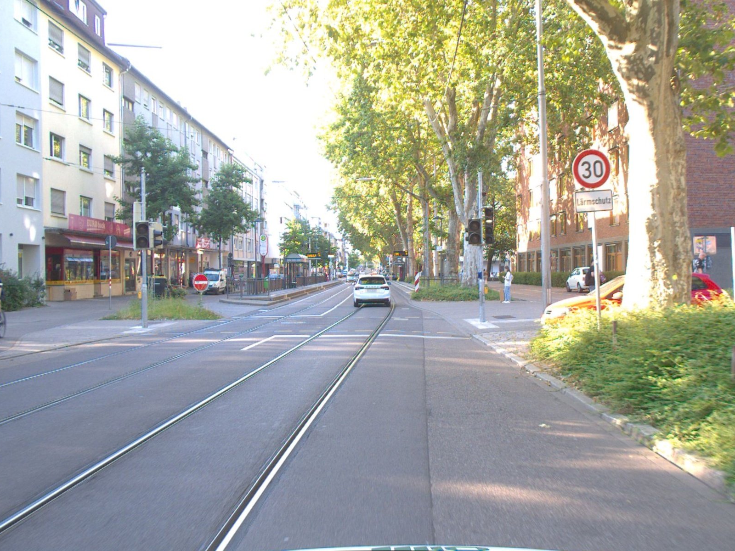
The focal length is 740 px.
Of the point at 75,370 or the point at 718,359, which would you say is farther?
the point at 75,370

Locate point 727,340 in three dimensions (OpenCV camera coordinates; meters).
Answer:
(3.76, 0.65, 7.63)

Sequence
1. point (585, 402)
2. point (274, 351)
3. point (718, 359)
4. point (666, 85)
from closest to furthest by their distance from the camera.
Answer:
point (718, 359)
point (585, 402)
point (666, 85)
point (274, 351)

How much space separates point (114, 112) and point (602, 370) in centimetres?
4552

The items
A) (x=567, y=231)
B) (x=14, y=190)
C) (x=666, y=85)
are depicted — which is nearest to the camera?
(x=666, y=85)

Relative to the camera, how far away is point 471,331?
20.2 meters

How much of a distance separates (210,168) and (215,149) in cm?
392

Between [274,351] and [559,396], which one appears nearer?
[559,396]

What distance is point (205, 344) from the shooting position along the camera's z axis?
16.8 meters

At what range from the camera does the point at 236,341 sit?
17.3m

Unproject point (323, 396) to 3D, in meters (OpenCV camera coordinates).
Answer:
(-0.56, 1.46, 9.39)

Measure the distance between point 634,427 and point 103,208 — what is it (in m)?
44.3

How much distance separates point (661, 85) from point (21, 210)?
31.6 meters

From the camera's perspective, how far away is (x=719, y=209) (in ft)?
127

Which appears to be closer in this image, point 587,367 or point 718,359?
point 718,359

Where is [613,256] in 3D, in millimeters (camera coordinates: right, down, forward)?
(16823, -1252, 50309)

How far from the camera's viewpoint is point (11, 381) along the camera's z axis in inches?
456

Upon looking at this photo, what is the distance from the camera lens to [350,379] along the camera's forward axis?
10667mm

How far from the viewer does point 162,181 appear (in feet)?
145

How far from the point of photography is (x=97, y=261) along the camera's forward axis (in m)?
46.3

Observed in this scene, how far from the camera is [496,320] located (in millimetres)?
23436

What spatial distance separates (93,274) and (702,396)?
44.2 meters

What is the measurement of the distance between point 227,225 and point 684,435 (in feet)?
183
